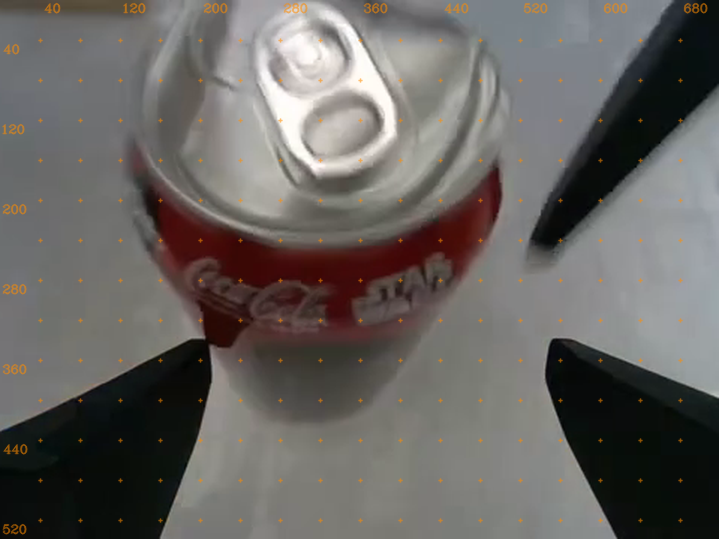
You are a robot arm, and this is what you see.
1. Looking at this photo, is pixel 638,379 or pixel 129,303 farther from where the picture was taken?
I think pixel 129,303.
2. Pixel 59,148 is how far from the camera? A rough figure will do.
Estimated at 21 cm.
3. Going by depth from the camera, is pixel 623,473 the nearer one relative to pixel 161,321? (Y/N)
Y
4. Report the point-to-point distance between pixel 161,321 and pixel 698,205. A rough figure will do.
Estimated: 24 cm.
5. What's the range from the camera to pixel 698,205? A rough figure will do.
Looks like 23 cm.
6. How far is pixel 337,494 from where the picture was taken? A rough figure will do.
Depth: 16 cm.
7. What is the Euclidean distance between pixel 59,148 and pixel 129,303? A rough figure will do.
roughly 9 cm
